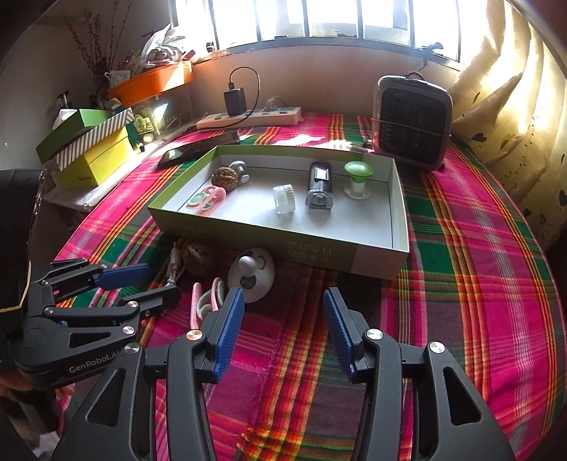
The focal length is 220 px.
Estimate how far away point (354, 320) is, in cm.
8.8
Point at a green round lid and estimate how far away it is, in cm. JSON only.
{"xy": [359, 170], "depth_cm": 21.1}
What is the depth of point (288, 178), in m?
0.264
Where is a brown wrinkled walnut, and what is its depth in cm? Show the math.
Location: (225, 178)
Edges: (214, 173), (237, 184)
Apparent size = √((237 − 214)² + (184 − 173)²) = 25 px
Physical size ≈ 3.0 cm
Depth = focal length × physical size / apparent size = 220 × 3.0 / 25 = 26.4 cm
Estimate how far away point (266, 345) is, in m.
0.134
